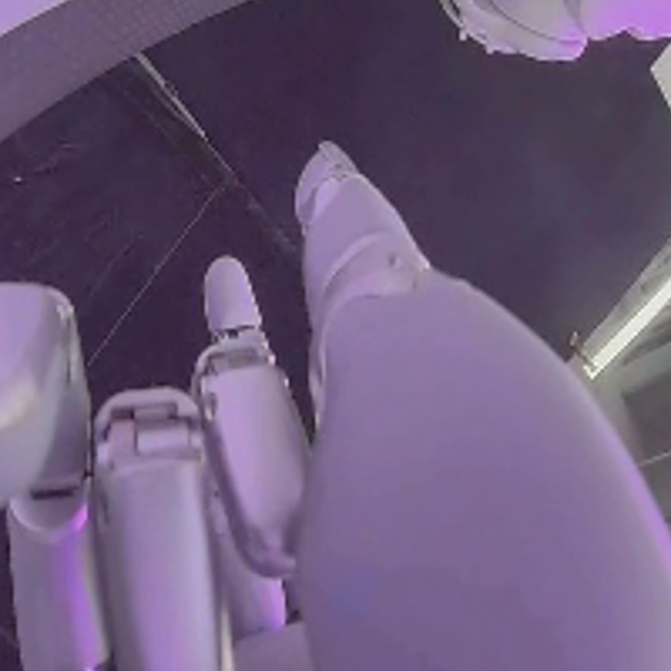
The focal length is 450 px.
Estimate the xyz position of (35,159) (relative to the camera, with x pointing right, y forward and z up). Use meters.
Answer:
(-0.582, 0.746, 0.273)

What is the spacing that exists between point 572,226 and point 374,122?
55.5 cm

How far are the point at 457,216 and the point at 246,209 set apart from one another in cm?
51.9

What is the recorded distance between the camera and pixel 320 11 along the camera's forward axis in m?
0.90

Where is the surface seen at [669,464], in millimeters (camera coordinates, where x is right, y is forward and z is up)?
(2197, 2439, -681)

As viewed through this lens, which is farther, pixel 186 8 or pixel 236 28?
pixel 236 28

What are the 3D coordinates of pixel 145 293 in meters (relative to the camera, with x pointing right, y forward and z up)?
(-0.390, 0.888, 0.070)

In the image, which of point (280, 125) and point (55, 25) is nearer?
point (55, 25)

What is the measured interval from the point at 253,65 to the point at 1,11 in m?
0.83

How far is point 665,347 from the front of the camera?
91.85 inches

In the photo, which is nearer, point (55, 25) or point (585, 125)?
point (55, 25)

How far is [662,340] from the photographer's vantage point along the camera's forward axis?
7.729ft

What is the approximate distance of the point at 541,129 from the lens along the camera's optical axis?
0.98 meters

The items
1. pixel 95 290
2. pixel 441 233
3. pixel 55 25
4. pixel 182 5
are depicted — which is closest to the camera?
pixel 55 25

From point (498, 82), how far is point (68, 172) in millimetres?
946

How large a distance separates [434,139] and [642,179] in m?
0.58

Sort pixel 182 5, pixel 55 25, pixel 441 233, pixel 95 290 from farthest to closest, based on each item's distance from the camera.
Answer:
pixel 441 233 > pixel 95 290 > pixel 182 5 > pixel 55 25

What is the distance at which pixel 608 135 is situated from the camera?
973 mm

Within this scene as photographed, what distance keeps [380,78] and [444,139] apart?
18.8 cm

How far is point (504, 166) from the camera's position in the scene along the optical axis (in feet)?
3.36

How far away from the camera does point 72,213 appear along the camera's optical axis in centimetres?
79.7

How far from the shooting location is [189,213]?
3.272 ft

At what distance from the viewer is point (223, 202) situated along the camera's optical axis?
1.05 m
